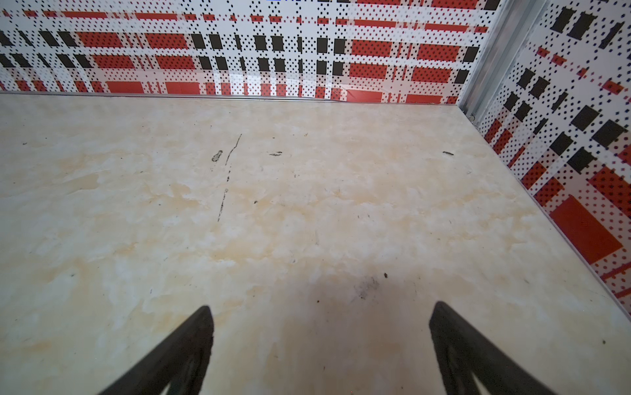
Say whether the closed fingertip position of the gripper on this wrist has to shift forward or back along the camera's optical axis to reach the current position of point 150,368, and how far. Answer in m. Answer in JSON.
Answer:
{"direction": "back", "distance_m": 0.028}

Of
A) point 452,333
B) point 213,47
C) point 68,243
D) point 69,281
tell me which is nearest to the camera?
point 452,333

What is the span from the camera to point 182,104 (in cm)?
37.5

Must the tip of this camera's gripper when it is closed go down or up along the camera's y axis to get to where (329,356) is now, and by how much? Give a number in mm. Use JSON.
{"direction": "down", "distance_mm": 55}

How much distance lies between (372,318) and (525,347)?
110mm

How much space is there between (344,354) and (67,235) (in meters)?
0.271

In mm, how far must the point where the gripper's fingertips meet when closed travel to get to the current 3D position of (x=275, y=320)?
88

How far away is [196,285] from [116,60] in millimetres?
471

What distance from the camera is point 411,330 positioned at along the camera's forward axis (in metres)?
0.164

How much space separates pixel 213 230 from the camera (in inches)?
8.49

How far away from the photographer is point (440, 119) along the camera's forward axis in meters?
0.361

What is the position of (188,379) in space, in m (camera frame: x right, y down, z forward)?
(-0.050, 0.066, 0.083)

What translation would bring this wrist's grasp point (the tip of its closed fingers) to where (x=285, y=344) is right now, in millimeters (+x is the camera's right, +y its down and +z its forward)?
(-24, 50, 62)

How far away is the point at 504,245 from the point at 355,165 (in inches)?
6.67

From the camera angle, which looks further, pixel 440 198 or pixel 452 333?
pixel 440 198

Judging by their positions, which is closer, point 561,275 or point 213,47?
point 561,275

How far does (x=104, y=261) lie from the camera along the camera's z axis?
0.193 metres

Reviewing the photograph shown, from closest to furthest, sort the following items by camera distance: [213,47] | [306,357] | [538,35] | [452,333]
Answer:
[452,333]
[306,357]
[538,35]
[213,47]

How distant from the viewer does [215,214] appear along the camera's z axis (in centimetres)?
22.8

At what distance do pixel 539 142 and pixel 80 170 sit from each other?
0.602 metres

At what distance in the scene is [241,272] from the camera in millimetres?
190

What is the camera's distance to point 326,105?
38.4cm

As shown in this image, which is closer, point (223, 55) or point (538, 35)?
point (538, 35)

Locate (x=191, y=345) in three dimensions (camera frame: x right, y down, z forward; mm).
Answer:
(-50, 55, 85)

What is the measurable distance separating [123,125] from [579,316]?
0.553 meters

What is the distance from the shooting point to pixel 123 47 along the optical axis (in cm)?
39.7

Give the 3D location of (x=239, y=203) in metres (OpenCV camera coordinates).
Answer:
(-0.087, 0.011, 0.238)
